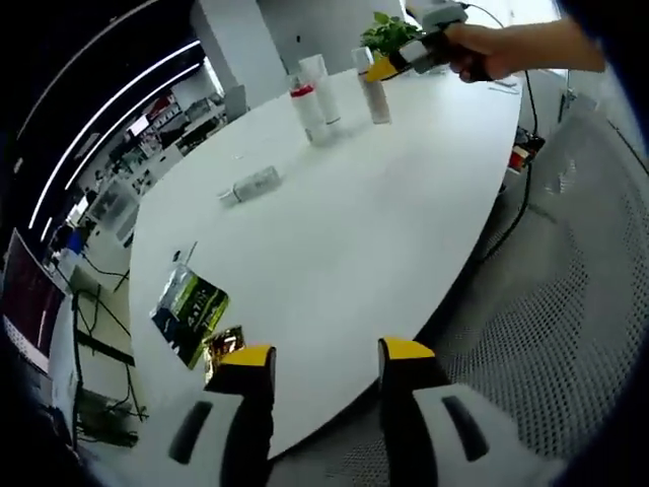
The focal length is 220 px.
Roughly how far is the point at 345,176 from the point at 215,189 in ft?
1.030

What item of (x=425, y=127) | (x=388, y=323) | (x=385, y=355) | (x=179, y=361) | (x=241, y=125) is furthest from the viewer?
(x=241, y=125)

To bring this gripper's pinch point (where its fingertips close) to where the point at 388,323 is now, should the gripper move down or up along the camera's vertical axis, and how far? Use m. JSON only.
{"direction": "down", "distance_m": 0.021}

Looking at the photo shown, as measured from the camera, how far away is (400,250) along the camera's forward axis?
0.219 metres

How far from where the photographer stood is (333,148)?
15.32 inches

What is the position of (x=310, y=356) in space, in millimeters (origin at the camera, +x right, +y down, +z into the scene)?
(-16, 104, 178)

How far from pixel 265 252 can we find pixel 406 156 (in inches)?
10.38

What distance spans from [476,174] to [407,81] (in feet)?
2.257

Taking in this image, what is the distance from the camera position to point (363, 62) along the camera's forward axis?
0.682 feet

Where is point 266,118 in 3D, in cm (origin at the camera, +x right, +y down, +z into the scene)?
(-24.3, -49.3, 71.3)

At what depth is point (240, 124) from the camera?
0.800 m

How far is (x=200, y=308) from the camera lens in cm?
24.0

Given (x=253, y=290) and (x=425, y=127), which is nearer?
(x=253, y=290)

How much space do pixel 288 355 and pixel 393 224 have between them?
18.2 centimetres

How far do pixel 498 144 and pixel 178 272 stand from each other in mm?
631

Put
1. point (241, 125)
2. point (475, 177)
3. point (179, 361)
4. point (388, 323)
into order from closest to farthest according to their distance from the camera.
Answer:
point (388, 323)
point (179, 361)
point (475, 177)
point (241, 125)

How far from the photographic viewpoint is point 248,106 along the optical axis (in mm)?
2291

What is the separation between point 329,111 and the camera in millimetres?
378

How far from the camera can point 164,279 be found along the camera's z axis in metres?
0.304

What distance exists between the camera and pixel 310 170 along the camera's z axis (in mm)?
357

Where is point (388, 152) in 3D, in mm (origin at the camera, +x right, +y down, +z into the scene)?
(104, -156, 333)

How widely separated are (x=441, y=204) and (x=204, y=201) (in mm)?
463

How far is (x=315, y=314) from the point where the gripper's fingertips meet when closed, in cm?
8.1

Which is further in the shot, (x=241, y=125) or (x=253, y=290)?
(x=241, y=125)

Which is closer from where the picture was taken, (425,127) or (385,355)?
(385,355)

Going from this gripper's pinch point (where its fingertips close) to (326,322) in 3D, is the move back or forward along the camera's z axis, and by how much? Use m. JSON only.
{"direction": "forward", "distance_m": 0.071}

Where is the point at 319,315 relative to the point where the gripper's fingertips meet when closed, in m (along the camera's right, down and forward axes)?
(-0.005, 0.019, 0.077)
